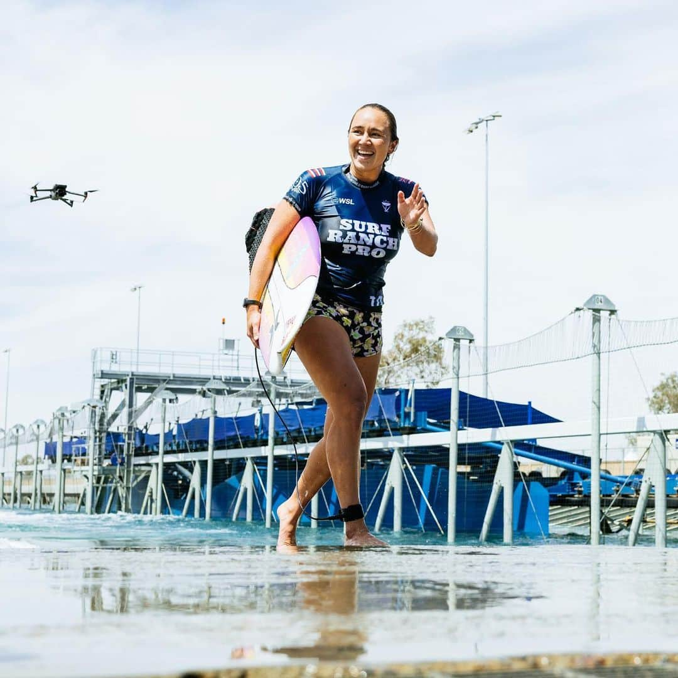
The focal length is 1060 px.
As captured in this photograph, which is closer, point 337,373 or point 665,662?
point 665,662

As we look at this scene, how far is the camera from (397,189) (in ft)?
16.7

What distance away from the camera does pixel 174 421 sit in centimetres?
3244

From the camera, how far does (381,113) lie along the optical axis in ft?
16.3

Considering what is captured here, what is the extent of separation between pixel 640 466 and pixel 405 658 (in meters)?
12.7

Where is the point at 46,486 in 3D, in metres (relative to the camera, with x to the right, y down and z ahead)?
(-15.22, 7.70, 55.12)

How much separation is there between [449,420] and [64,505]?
3261 cm

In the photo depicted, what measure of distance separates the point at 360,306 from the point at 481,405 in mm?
12147

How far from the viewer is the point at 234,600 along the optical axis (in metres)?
2.07

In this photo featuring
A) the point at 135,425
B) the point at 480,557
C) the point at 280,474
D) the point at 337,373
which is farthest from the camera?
the point at 135,425

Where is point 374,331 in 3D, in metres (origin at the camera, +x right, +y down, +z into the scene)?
(0.17, -0.03, 4.99)

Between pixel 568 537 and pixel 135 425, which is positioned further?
pixel 135 425

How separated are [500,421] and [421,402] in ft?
8.32

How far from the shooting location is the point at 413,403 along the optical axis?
62.4 feet

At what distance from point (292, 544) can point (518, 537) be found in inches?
490

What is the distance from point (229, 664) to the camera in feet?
4.26

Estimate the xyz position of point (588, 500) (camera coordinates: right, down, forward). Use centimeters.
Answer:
(405, 261, 1719)

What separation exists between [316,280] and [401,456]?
585 inches

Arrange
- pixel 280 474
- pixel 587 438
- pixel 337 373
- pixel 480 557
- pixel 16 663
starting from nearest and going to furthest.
pixel 16 663, pixel 480 557, pixel 337 373, pixel 587 438, pixel 280 474

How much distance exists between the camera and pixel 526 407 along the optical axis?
1530 centimetres

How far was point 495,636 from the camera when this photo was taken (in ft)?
5.28

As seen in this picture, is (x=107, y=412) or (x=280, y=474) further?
(x=107, y=412)

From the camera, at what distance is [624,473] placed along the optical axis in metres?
14.3
